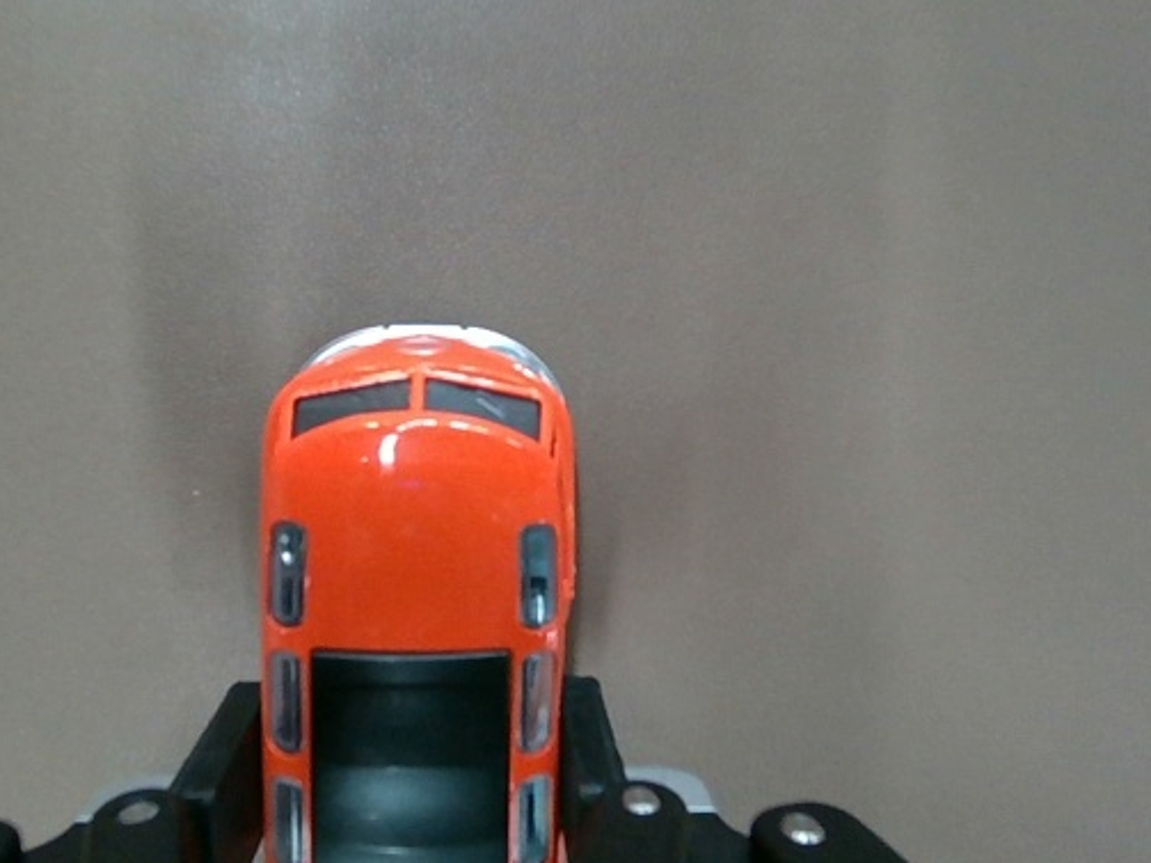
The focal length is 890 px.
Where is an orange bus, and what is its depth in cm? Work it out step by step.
Position in the image: (415, 449)
Opposite edges: (264, 627), (566, 627)
Size in the image = 566 − 264 = 302 px
True size ≈ 4.0 cm
Distance = focal length × true size ÷ size in the image = 890 × 4.0 ÷ 302 = 11.8 cm
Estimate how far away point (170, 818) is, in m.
0.113
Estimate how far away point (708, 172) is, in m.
0.167
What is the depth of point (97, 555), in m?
0.168
